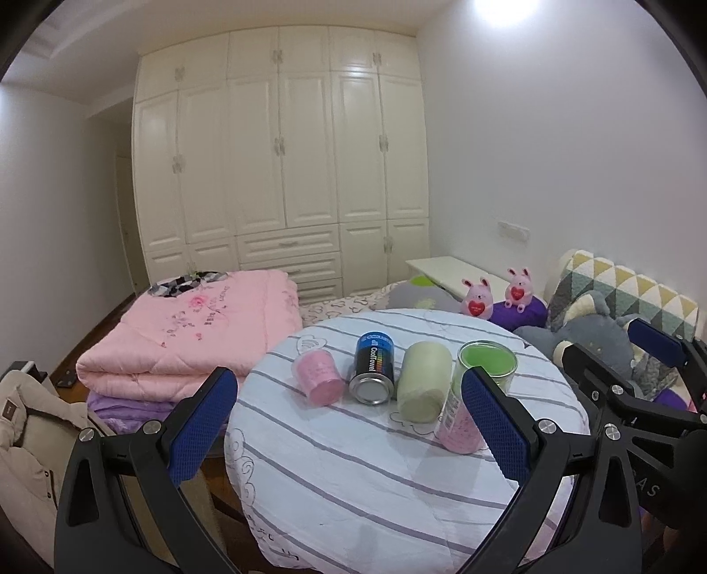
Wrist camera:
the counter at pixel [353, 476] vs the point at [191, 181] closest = counter at pixel [353, 476]
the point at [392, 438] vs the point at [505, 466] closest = point at [505, 466]
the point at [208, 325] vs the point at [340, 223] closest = point at [208, 325]
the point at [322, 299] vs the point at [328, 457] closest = point at [328, 457]
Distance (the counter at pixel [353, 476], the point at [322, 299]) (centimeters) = 193.8
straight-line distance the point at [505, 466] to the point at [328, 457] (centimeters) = 27.3
